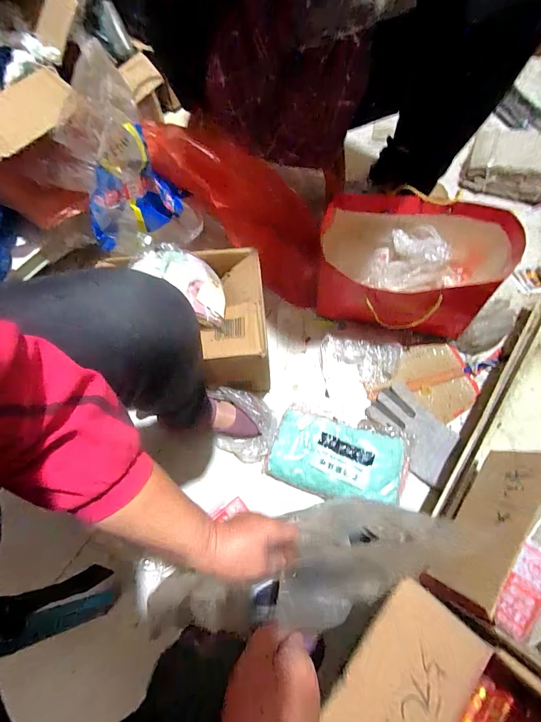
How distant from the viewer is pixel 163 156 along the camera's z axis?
0.610m

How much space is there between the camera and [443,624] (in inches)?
12.66

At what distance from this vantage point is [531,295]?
74.4cm

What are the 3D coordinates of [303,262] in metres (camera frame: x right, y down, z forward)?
(0.076, -0.229, 0.747)

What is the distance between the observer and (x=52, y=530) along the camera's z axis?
0.564m

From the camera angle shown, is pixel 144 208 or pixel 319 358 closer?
pixel 144 208

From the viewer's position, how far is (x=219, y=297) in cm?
56.1

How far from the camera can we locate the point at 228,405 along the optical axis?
64.2 centimetres

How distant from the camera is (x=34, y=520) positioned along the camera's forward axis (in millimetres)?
557

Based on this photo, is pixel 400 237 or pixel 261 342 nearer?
pixel 261 342

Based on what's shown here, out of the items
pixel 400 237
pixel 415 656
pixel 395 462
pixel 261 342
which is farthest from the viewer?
pixel 400 237

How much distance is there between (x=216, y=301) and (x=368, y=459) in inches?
15.65

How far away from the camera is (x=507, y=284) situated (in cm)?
74.2

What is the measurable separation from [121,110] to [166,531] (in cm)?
60.7

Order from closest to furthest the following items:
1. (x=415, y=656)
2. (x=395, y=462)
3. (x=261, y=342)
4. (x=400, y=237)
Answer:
(x=415, y=656), (x=261, y=342), (x=395, y=462), (x=400, y=237)

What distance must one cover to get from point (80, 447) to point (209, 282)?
37.5 cm

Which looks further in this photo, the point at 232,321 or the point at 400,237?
the point at 400,237

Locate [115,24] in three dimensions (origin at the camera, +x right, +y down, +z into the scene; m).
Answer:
(-0.318, -0.691, 0.658)

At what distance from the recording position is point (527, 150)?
2.479ft

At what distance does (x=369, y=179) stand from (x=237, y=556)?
966mm

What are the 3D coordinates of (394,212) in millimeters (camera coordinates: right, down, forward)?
(247, -295, 638)

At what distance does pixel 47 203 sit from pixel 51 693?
2.805ft

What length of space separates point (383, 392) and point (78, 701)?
0.740m
